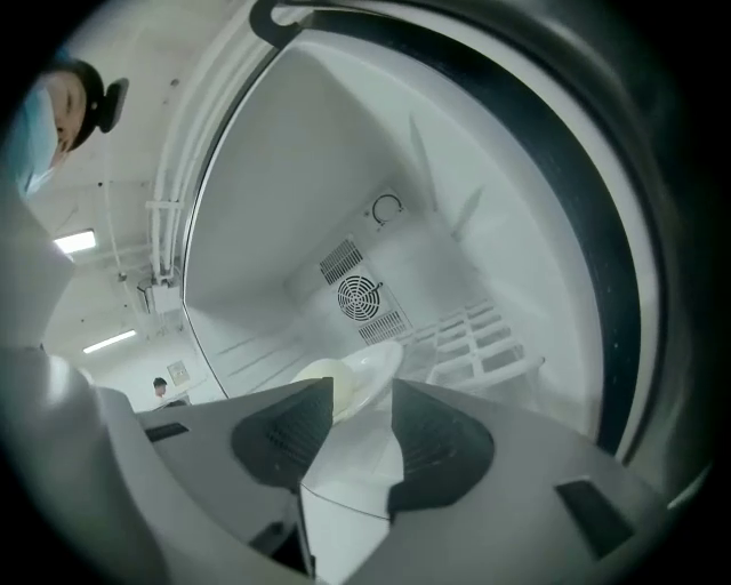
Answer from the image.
which one is more distant pixel (471, 407) or pixel (369, 217)
Use a full sentence. Looking at pixel (471, 407) and pixel (369, 217), the one further back is pixel (369, 217).
please estimate depth for pixel (311, 231)
Use a full sentence. From the look of it, pixel (311, 231) is 0.267 meters from the camera.
Could you figure out which of pixel (297, 193) and pixel (388, 279) is farther away? Use a full sentence. Between pixel (297, 193) and pixel (388, 279), the one lying at greater depth is pixel (388, 279).
how far apart pixel (305, 171) and pixel (297, 193)
Use a full sentence. distance from pixel (305, 171) to pixel (297, 193) is roughly 0.030 meters
